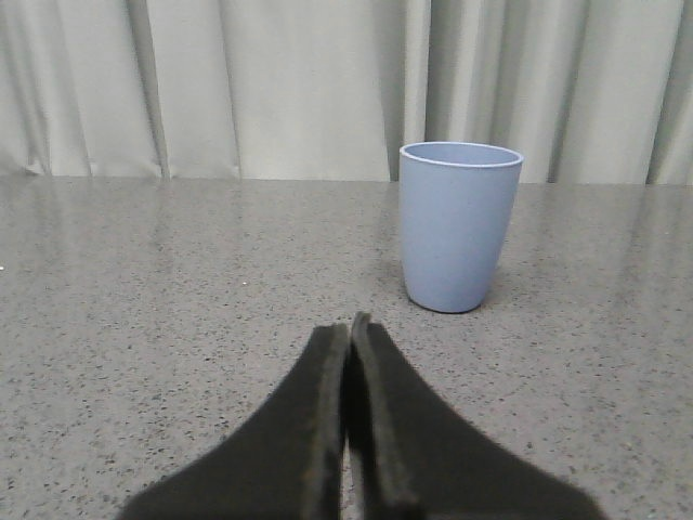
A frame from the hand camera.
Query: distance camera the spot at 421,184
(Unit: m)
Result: It's roughly 0.33 metres from the lens.
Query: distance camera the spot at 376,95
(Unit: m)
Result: It's roughly 0.66 metres from the lens.
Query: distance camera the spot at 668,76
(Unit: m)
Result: It's roughly 0.68 metres from the lens.
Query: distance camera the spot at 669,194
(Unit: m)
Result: It's roughly 0.68 metres from the lens.
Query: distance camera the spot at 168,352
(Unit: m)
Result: It's roughly 0.31 metres from the lens.
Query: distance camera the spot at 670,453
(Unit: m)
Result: It's roughly 0.24 metres from the lens.
